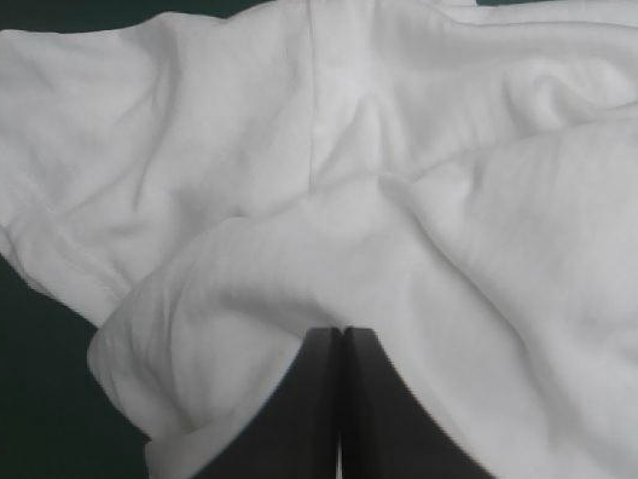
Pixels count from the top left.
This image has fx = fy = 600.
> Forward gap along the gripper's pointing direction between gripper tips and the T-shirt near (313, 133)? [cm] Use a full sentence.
The T-shirt near (313, 133) lies ahead of the gripper tips, along the gripper axis, by 8.8 centimetres.
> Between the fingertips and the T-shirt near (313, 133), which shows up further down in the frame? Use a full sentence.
The fingertips are further down in the frame.
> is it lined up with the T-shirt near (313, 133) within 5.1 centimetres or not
yes
